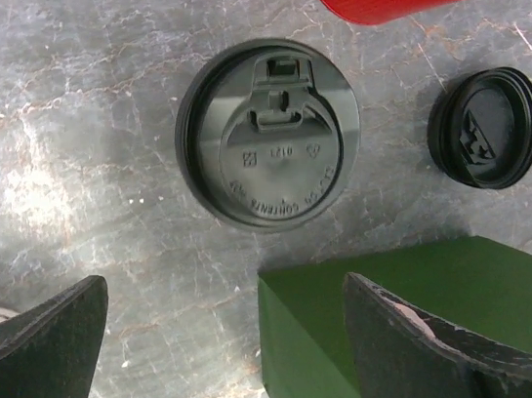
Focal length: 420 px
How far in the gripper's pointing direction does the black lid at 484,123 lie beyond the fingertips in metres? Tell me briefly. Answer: About 0.197 m, forward only.
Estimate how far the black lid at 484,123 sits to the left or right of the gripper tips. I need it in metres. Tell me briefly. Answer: Should be 0.208 m right.
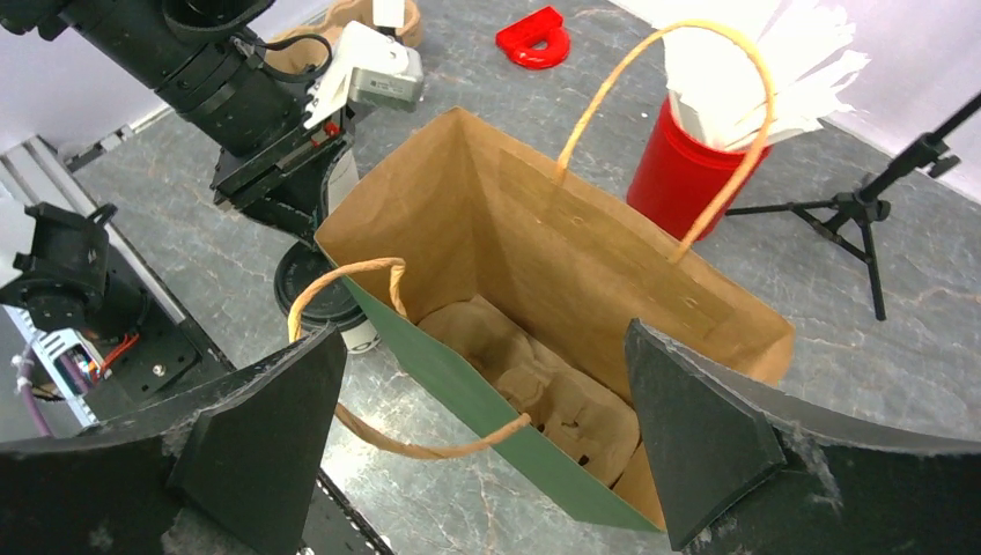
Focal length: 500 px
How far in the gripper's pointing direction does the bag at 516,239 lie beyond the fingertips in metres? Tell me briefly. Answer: About 0.163 m, forward only.
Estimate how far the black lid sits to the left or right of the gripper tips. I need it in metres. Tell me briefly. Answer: Should be 0.148 m left.
